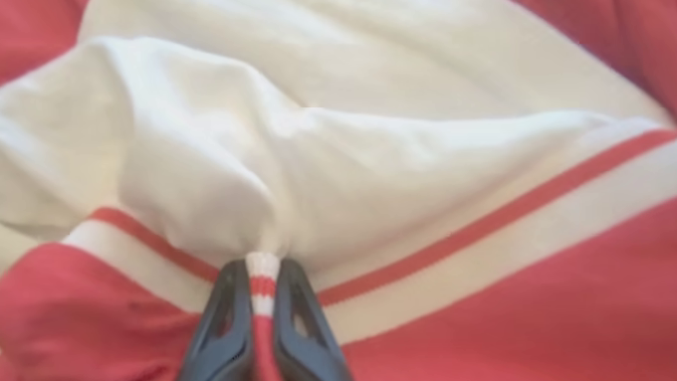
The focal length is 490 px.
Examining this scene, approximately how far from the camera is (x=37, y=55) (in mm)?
103

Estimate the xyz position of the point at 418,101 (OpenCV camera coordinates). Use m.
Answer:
(0.017, -0.019, 0.109)

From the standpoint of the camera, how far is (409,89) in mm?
110

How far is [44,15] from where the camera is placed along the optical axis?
0.11m

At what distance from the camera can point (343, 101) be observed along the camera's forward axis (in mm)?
106

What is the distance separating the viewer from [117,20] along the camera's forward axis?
10.6 cm

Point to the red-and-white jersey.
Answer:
(620,349)

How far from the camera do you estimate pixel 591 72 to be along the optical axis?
11.1 centimetres

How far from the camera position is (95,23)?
105mm

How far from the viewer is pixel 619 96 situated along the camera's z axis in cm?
11.1
